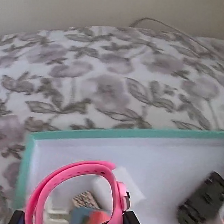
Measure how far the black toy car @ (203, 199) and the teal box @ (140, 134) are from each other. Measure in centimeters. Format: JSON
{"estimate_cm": 10.2}
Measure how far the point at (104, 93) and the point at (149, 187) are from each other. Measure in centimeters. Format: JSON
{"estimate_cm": 15.4}
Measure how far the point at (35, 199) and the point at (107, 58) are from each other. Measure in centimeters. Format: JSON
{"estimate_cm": 30.8}
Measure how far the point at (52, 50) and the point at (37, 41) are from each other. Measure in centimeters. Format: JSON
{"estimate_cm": 6.0}
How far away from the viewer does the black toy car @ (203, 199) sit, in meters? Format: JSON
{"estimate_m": 0.195}
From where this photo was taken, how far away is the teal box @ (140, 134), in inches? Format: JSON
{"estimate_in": 9.6}
